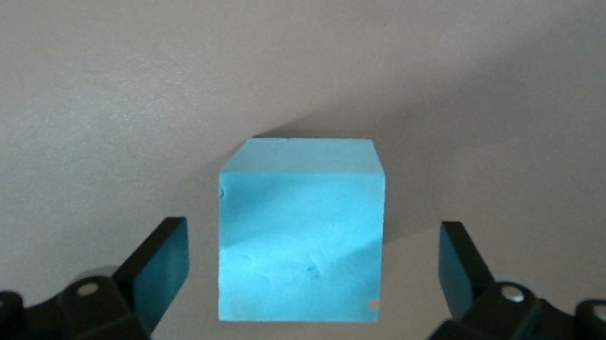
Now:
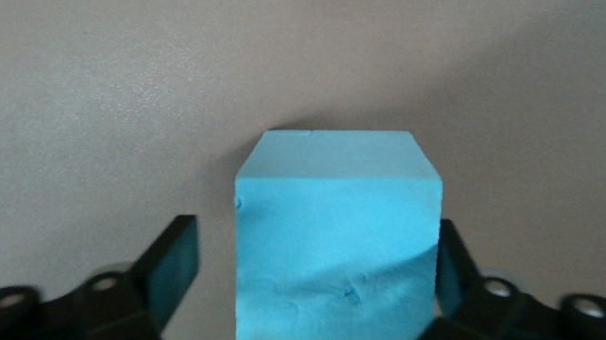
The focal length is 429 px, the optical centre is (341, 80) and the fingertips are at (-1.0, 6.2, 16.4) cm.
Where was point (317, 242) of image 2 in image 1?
[285, 225]
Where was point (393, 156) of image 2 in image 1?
[351, 157]
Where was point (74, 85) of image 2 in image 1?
[88, 99]
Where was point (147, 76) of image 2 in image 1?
[149, 91]
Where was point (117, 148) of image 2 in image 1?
[122, 152]
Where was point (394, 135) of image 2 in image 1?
[357, 142]
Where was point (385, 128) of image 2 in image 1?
[351, 136]
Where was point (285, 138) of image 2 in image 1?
[264, 144]
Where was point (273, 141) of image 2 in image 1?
[253, 147]
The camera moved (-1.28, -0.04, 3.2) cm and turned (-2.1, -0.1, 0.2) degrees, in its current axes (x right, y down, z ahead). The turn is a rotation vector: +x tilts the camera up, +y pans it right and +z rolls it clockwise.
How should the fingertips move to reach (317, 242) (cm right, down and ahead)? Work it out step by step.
In image 1: (285, 225)
Lens distortion: small
Corrected for the turn = (285, 225) rotated by (2.1, 0.1, -0.2) degrees = (287, 208)
Parallax in y = 208 − 242 = -34 px
Pixels from centre = 208 − 80 = 128 px
Depth = (focal length × move down − pixels from centre × move ahead) ÷ parallax = (429 × (-0.04) − 128 × 3.2) ÷ (-34) = (-17.16 − 409.6) ÷ (-34) = -426.76 ÷ (-34) = 12.6 cm
Right of the camera = (x − centre x) × depth ÷ focal length = (317 − 341) × 12.6 ÷ 429 = -0.7 cm
Down from the camera = (y − centre y) × depth ÷ focal length = (242 − 80) × 12.6 ÷ 429 = 4.8 cm
Offset = (right, down, depth) − fingertips = (-0.7, 4.8, 12.6) − (-1.0, 6.2, 16.4) = (0.3, -1.4, -3.8) cm
Between the fingers? maybe
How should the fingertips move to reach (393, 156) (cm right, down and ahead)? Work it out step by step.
In image 1: (351, 157)
Lens distortion: small
Corrected for the turn = (351, 157) rotated by (2.1, 0.1, -0.2) degrees = (352, 141)
Parallax in x = 352 − 393 = -41 px
Pixels from centre = 352 − 341 = 11 px
Depth = (focal length × move right − pixels from centre × move ahead) ÷ parallax = (429 × (-1.28) − 11 × 3.2) ÷ (-41) = (-549.12 − 35.2) ÷ (-41) = -584.32 ÷ (-41) = 14.3 cm
Right of the camera = (x − centre x) × depth ÷ focal length = (393 − 341) × 14.3 ÷ 429 = 1.7 cm
Down from the camera = (y − centre y) × depth ÷ focal length = (156 − 80) × 14.3 ÷ 429 = 2.5 cm
Offset = (right, down, depth) − fingertips = (1.7, 2.5, 14.3) − (-1.0, 6.2, 16.4) = (2.7, -3.7, -2.1) cm
Between the fingers? no
